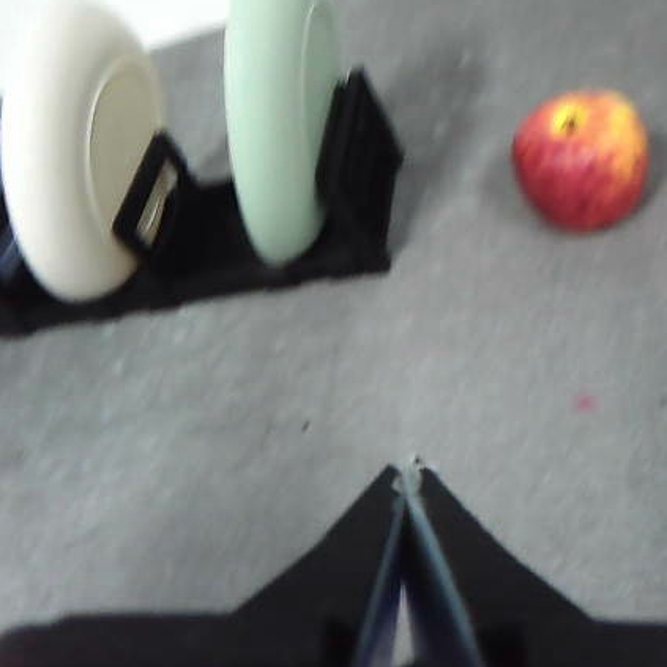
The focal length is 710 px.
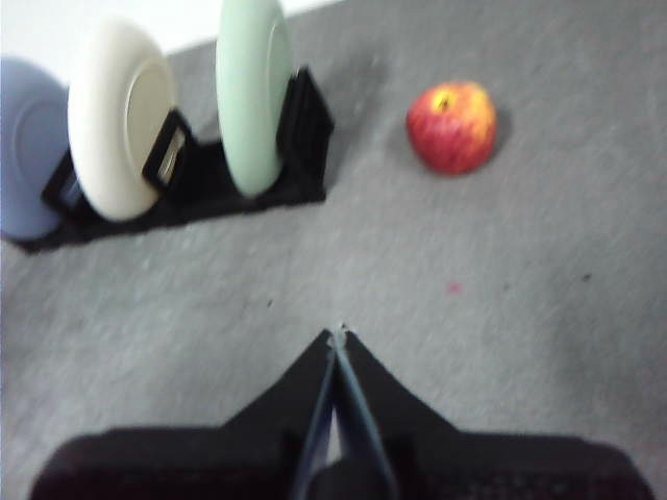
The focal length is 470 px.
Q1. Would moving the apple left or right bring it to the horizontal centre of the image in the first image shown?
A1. Left.

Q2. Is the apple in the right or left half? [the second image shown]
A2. Right.

